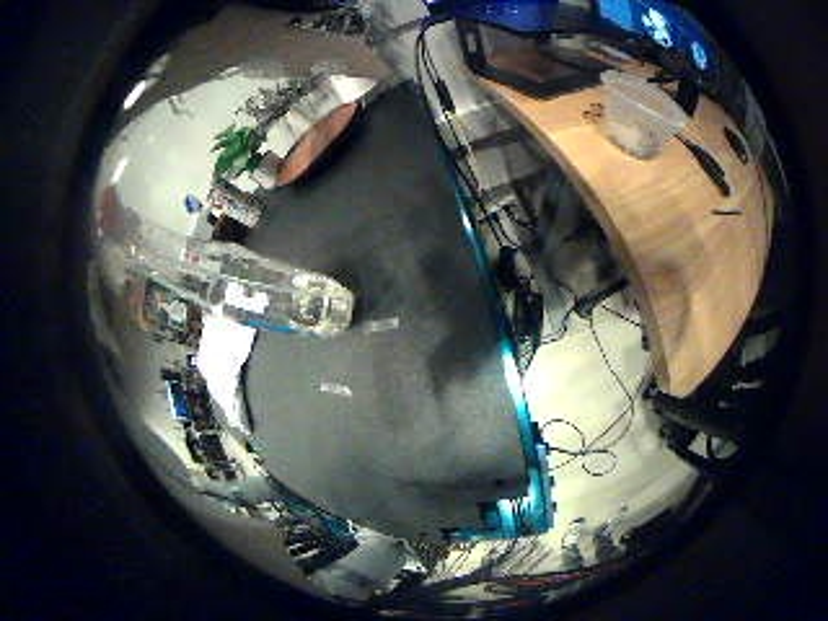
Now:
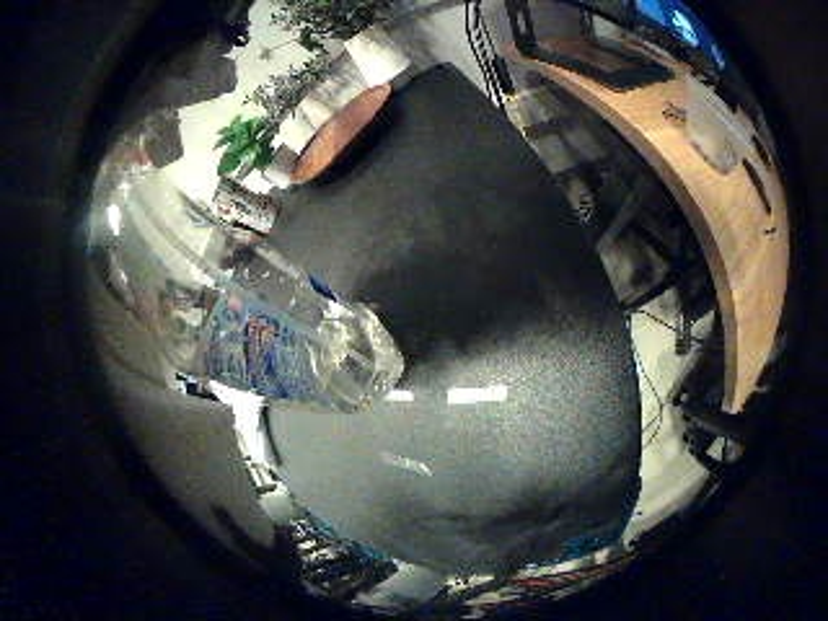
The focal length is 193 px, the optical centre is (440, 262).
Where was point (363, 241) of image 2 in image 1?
[327, 234]
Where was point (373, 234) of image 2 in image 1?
[336, 228]
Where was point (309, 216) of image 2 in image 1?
[286, 212]
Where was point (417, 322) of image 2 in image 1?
[356, 282]
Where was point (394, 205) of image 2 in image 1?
[350, 203]
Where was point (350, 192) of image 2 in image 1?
[321, 193]
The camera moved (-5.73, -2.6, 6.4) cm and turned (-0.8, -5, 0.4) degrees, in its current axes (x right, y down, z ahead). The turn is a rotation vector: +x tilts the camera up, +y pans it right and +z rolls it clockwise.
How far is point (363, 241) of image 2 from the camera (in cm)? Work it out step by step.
Match in image 1: (327, 234)
Lens distortion: too large to triangulate
Estimated depth ≈ 20.0 cm
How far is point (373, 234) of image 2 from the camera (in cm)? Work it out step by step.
Match in image 1: (336, 228)
Lens distortion: too large to triangulate
Estimated depth ≈ 19.7 cm
